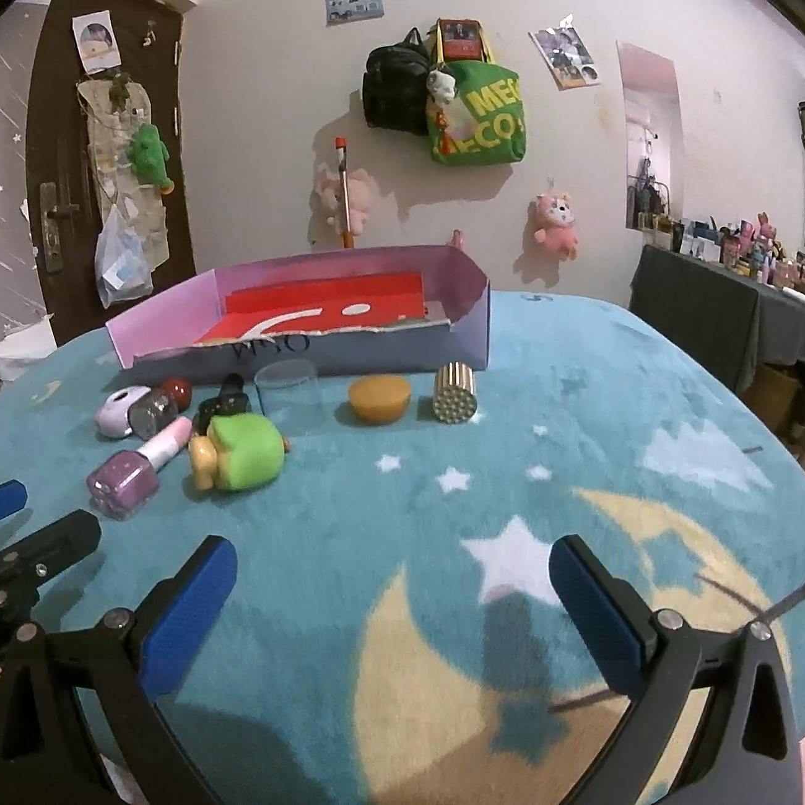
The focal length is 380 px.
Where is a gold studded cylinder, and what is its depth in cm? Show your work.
Pixel: (454, 394)
Edge pixels: (433, 393), (475, 393)
Span in pixels = 475 - 433 = 42 px
True span ≈ 2.3 cm
Distance from the camera = focal length * true span / span in pixels = 380 * 2.3 / 42 = 20.8 cm
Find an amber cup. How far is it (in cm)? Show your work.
Pixel: (380, 400)
Edge pixels: (348, 400), (410, 400)
Span in pixels = 410 - 348 = 62 px
True span ≈ 3.5 cm
Distance from the camera = focal length * true span / span in pixels = 380 * 3.5 / 62 = 21.5 cm
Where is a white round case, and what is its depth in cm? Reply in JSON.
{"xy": [120, 409], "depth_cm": 21.6}
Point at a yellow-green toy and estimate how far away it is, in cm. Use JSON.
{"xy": [239, 459], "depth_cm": 15.8}
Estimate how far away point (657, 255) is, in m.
1.043
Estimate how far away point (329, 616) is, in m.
0.118
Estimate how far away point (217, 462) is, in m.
0.159
